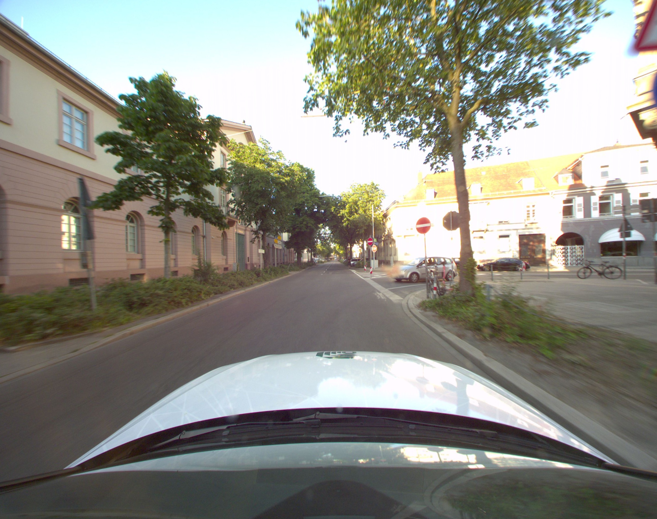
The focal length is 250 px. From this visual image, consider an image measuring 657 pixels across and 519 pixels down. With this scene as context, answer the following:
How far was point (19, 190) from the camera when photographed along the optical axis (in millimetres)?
9061

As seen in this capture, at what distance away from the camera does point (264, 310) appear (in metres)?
7.53

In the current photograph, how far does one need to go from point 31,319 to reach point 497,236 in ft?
117

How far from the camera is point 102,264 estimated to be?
39.9 ft

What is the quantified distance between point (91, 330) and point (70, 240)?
9.01 m

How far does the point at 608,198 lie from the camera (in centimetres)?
2563

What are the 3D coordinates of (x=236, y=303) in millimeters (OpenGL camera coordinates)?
(-3554, -1673, -9055)

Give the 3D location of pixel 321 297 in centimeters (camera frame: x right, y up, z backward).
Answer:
(-46, -150, -959)

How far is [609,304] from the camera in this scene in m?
5.94

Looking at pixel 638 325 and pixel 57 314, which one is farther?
pixel 57 314

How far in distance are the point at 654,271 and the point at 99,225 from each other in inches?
976

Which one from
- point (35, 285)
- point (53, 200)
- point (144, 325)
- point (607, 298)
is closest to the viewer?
point (144, 325)

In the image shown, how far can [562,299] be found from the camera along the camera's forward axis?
6672mm

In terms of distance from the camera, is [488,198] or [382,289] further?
[488,198]

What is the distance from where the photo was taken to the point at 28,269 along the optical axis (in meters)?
9.22

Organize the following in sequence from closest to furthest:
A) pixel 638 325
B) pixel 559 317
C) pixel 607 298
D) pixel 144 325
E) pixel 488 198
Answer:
pixel 638 325, pixel 559 317, pixel 144 325, pixel 607 298, pixel 488 198

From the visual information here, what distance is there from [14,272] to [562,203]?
41.2 meters

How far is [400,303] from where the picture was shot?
7.80m

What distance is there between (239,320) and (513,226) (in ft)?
107

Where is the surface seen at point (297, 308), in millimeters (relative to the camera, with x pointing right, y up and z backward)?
(-1099, -1531, -7543)

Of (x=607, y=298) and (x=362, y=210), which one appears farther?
(x=362, y=210)

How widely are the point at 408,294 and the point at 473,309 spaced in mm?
5028

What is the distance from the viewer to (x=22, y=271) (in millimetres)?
9075
